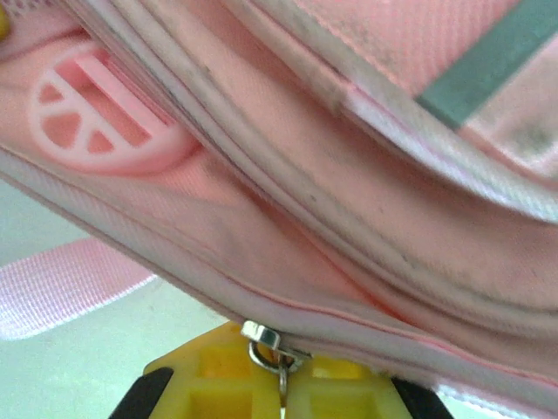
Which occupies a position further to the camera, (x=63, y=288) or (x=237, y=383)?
(x=63, y=288)

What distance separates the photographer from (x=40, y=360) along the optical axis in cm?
14.1

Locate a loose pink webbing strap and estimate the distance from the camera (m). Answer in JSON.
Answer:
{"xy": [70, 284], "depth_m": 0.125}

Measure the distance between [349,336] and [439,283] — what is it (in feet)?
0.07

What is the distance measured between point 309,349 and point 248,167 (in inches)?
1.47

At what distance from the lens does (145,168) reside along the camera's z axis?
7.7 centimetres

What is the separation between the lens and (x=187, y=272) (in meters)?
0.07

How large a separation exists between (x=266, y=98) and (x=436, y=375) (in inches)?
2.45

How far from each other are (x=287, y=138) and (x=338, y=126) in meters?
0.01

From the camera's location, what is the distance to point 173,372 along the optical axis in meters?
0.06

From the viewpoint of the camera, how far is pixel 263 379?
0.06m

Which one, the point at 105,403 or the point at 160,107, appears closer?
the point at 160,107

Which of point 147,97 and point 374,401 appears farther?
point 147,97

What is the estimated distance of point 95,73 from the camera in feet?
0.27

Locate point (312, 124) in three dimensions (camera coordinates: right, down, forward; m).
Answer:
(0.008, -0.018, 0.073)

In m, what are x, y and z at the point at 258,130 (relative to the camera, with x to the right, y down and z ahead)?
(-0.004, -0.016, 0.072)

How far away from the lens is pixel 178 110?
0.08 metres

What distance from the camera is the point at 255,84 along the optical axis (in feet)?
0.24
